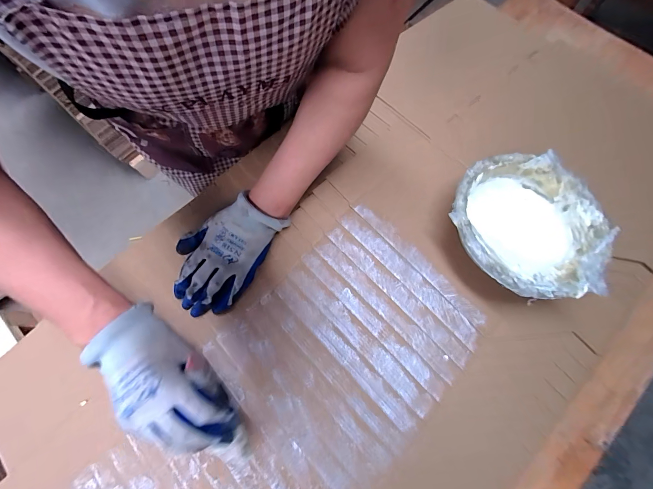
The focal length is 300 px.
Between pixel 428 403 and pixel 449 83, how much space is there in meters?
0.70

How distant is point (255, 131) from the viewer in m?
0.48

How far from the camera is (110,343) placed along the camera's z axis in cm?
27.0

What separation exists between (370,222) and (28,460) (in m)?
0.58

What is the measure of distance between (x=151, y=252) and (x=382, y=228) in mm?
365

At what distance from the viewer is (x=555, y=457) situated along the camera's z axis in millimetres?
392

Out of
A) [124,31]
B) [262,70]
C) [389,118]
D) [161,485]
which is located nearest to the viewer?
[124,31]

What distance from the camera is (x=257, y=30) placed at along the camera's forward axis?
0.22 m

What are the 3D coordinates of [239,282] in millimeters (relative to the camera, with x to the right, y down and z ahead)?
(-116, 51, 406)

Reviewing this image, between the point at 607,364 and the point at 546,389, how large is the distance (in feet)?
0.36

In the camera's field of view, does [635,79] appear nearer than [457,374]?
No

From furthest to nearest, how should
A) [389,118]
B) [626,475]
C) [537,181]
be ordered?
[626,475]
[389,118]
[537,181]

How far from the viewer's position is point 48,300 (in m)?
0.27

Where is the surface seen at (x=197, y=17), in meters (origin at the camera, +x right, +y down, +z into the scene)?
(-0.081, -0.144, 0.192)

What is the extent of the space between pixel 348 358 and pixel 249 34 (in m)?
0.36

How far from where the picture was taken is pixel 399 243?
17.10 inches

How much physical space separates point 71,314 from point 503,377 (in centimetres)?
48.1

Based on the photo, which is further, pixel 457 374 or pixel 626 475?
pixel 626 475

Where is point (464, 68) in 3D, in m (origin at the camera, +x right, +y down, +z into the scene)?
(0.320, -0.409, 0.706)

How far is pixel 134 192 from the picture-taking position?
137.1cm

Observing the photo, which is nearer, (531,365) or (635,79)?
(531,365)

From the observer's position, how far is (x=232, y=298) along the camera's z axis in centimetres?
40.5

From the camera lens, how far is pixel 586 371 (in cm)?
40.7
